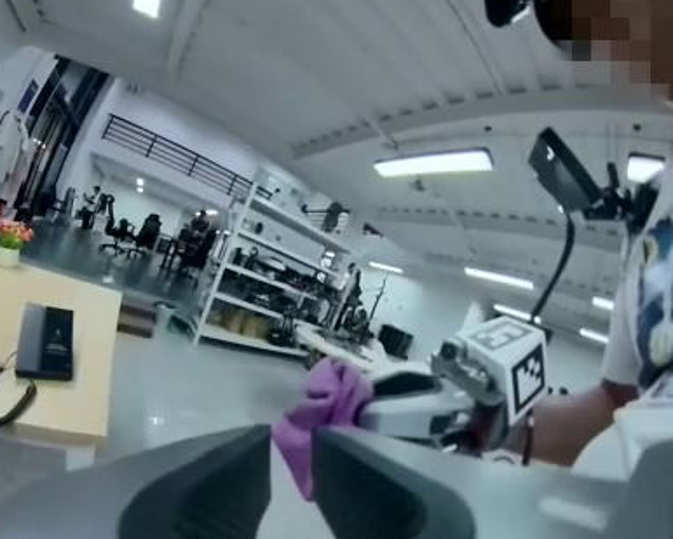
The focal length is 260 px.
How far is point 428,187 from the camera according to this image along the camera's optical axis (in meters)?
2.73

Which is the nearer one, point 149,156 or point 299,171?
point 299,171

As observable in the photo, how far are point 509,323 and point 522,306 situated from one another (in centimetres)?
585.7

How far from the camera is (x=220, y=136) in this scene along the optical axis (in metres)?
7.04

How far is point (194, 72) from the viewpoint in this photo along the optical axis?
2.27 m

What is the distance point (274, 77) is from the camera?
7.265 feet

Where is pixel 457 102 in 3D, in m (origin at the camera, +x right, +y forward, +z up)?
(0.954, 1.851, 1.280)

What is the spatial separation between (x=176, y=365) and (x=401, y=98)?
295.7cm

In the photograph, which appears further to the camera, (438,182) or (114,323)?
(438,182)

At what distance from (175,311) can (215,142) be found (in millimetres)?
6402

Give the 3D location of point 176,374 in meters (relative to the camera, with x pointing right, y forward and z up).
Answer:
(-1.272, 1.763, -0.837)

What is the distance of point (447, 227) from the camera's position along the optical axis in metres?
3.94

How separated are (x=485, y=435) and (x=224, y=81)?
10.869 feet

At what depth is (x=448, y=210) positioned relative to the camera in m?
3.21

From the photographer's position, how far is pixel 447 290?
5744 mm

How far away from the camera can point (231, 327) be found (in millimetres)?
2946
